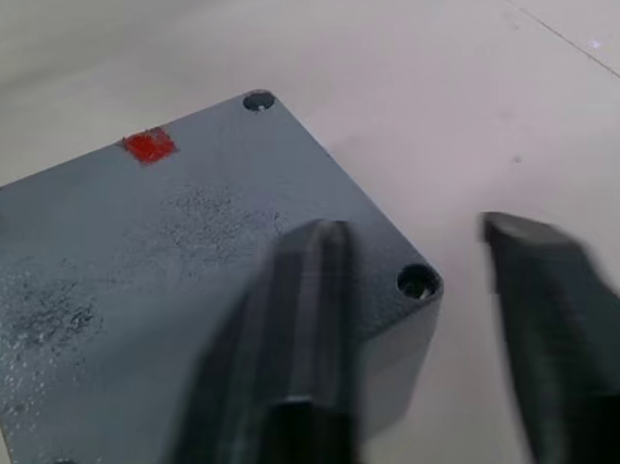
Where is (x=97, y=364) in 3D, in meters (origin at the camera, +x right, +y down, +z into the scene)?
(-0.034, 0.021, 0.097)

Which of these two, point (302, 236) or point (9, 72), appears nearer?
point (302, 236)

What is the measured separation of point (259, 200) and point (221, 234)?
0.037ft

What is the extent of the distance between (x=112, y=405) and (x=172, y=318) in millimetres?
17

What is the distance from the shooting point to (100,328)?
101 millimetres

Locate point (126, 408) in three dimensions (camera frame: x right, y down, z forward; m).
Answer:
(-0.027, 0.026, 0.089)

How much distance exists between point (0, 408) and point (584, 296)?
8.4cm

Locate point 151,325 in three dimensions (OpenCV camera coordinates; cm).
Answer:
(-2.6, 1.6, 10.1)

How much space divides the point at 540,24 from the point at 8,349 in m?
0.238

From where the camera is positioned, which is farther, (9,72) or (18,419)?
(9,72)

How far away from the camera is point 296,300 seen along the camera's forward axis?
0.086 meters

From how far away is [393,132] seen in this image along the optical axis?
201mm

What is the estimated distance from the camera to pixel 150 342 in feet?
0.324

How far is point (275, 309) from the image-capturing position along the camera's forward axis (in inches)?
3.39

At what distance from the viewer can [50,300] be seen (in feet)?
0.344

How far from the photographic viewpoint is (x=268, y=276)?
0.096 meters

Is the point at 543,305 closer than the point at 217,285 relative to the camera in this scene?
Yes

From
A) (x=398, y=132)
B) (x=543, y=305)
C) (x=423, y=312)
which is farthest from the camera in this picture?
(x=398, y=132)

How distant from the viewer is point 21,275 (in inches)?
4.27

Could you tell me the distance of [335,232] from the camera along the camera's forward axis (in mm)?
105

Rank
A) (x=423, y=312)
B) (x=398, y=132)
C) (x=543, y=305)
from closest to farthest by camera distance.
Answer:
(x=543, y=305)
(x=423, y=312)
(x=398, y=132)

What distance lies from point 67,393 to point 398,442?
5.2cm

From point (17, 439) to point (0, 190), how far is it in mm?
56
